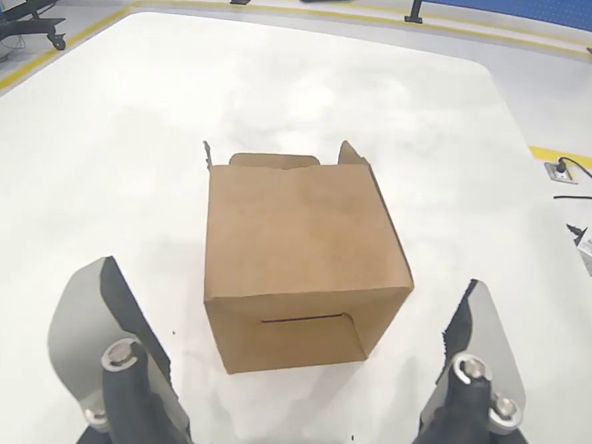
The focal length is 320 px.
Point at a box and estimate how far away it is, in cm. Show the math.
Pixel: (307, 269)
Endpoints: (205, 258), (404, 255)
Apparent span = sqrt((404 - 205)^2 + (258 - 255)^2) = 199 px
True span ≈ 7.7 cm
Depth = focal length * true span / apparent span = 320 * 7.7 / 199 = 12.4 cm
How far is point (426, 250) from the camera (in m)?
0.243
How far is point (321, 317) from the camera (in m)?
0.134
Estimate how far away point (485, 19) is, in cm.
240.0
